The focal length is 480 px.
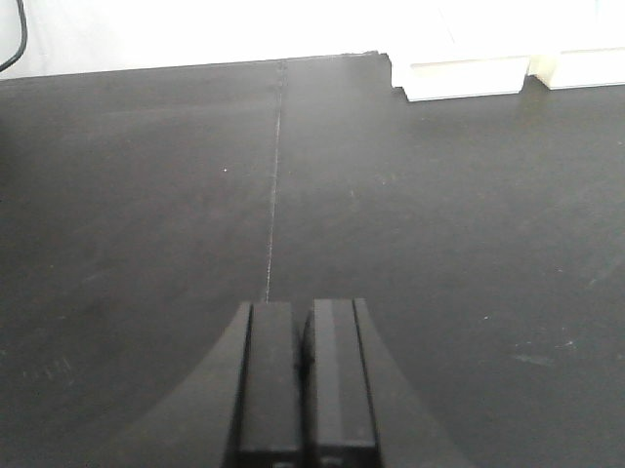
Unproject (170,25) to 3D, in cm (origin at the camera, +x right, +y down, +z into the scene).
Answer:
(-19.3, -27.7, 71.8)

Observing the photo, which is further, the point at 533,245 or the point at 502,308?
the point at 533,245

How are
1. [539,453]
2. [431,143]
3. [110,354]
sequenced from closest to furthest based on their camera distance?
[539,453] < [110,354] < [431,143]

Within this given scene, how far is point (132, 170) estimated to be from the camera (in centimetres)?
48.7

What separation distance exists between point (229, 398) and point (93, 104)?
637 millimetres

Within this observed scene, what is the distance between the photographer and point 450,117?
20.73 inches

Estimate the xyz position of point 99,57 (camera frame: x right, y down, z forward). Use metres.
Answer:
(-0.306, -0.236, 0.736)

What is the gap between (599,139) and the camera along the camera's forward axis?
46.6 cm

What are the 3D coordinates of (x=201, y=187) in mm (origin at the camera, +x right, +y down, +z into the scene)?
(-93, -23, 448)

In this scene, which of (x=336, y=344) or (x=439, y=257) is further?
(x=439, y=257)

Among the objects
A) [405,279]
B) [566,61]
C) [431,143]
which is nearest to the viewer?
[405,279]

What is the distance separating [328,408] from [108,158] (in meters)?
0.487

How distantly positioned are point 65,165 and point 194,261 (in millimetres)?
235

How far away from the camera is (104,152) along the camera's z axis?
1.714ft

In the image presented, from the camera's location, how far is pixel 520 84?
55.7 cm

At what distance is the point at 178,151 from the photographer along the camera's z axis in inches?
20.21

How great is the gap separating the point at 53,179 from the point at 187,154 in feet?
0.430

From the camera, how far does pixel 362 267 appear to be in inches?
13.46

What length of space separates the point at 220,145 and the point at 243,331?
0.436 metres

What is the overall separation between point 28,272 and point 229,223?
0.152 m

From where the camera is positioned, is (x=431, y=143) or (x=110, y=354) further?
(x=431, y=143)

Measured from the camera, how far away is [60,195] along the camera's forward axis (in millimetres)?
454

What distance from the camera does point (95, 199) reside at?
0.444 m
